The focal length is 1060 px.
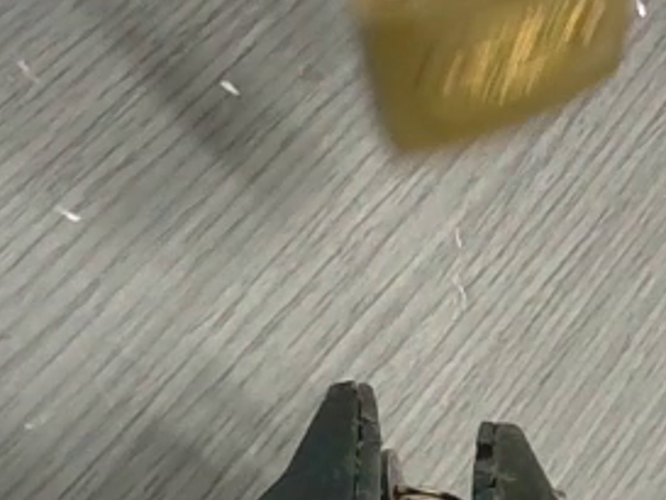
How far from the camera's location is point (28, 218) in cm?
16.8

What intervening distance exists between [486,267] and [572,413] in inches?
1.35

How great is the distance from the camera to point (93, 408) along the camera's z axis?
168mm

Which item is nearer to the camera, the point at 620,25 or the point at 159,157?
the point at 620,25

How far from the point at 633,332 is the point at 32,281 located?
0.117 meters

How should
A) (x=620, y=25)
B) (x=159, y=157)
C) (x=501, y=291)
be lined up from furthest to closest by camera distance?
(x=501, y=291) → (x=159, y=157) → (x=620, y=25)

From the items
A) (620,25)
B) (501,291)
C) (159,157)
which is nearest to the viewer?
(620,25)

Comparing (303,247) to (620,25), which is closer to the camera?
(620,25)

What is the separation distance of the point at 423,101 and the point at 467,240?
6.9 cm

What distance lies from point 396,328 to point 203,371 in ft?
0.119

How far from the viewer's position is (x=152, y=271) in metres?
0.175

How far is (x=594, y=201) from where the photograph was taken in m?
0.213

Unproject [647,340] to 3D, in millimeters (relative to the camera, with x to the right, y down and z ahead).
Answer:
(66, 19, 214)

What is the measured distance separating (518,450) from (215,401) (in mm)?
66

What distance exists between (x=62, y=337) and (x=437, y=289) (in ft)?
0.220

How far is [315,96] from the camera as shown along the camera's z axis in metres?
0.191

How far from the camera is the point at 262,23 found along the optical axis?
0.188 metres

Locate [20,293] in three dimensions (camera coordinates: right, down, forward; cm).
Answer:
(-4.7, 0.7, 16.7)

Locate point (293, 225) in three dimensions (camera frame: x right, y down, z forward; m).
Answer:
(-0.006, -0.004, 0.186)

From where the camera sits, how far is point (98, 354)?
17.0 cm

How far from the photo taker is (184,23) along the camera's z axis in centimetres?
18.3

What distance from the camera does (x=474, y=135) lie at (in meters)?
0.139
